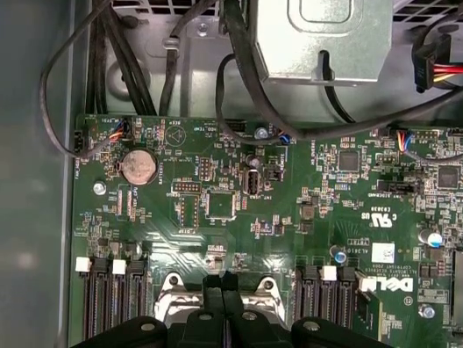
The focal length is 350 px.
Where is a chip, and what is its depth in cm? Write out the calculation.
Pixel: (448, 178)
Edges: (448, 166), (448, 188)
Size in the image = 188 - 166 = 22 px
Actual size ≈ 1.3 cm
Distance = focal length · actual size / size in the image = 350 · 1.3 / 22 = 20.7 cm
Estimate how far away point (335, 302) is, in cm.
19.8
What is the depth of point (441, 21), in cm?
19.7
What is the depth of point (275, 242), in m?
0.204
